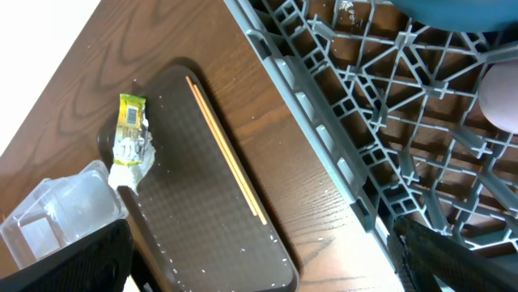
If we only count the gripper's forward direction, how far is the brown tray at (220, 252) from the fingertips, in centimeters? 27.2cm
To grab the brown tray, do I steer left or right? Left
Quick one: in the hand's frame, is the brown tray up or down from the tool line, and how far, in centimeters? Down: 29.6cm
